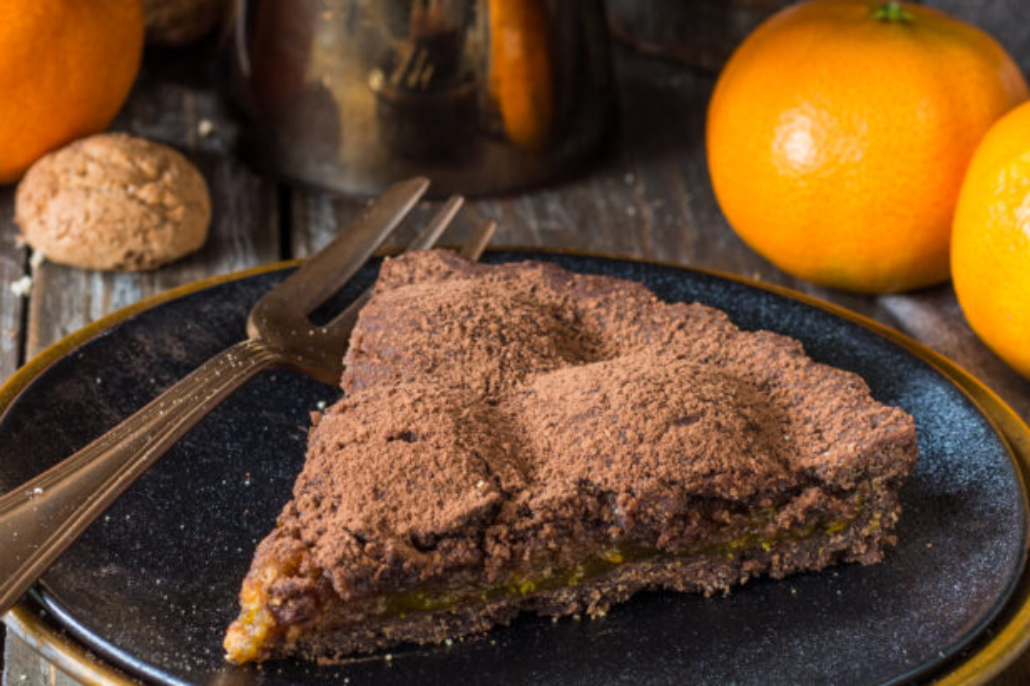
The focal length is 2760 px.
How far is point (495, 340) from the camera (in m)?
0.49
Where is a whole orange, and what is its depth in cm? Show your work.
Location: (853, 134)
Edge pixels: (758, 248), (957, 19)
Size in the image = √((957 − 758)² + (248 − 19)²) = 303 px
Physical size ≈ 6.3 cm
Distance from the camera = focal length × physical size ÷ size in the image = 2760 × 6.3 ÷ 303 = 57.4 cm
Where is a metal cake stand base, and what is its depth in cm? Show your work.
Location: (422, 81)
Edge pixels: (231, 81), (611, 84)
Size in the image = √((611 − 231)² + (84 − 81)²) = 380 px
Physical size ≈ 8.4 cm
Distance from the camera = focal length × physical size ÷ size in the image = 2760 × 8.4 ÷ 380 = 61.0 cm
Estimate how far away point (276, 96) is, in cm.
61.7
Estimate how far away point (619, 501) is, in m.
0.45
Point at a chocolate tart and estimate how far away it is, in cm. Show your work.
Location: (559, 464)
Edge pixels: (286, 506), (903, 412)
Size in the image = √((903 − 286)² + (506 − 412)²) = 624 px
Physical size ≈ 10.5 cm
Distance from the camera = focal length × physical size ÷ size in the image = 2760 × 10.5 ÷ 624 = 46.4 cm
